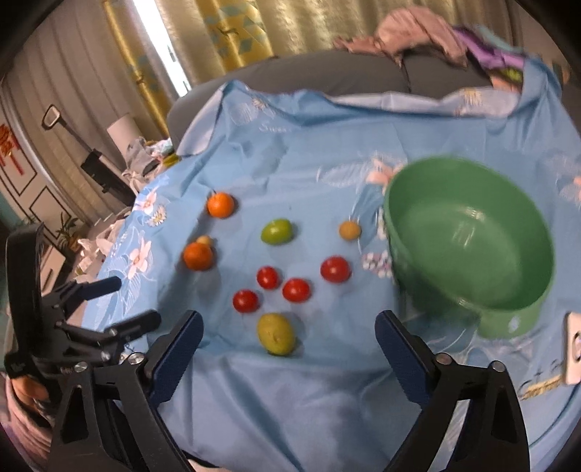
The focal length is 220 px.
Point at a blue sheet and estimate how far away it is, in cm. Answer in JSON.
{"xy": [309, 159], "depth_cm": 39.6}
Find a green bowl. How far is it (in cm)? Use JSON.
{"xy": [471, 243], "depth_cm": 21.1}
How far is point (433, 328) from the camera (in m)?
0.176
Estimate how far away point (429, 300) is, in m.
0.160
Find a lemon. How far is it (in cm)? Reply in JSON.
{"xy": [275, 332], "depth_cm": 19.5}
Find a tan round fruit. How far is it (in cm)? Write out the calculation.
Position in the image: (349, 230)
Opposite edges: (338, 230), (361, 230)
Size in pixels = 361 − 338 = 23 px
Actual size ≈ 2.7 cm
Distance = focal length × actual size ÷ size in pixels = 220 × 2.7 ÷ 23 = 25.8 cm
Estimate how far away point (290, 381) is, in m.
0.172
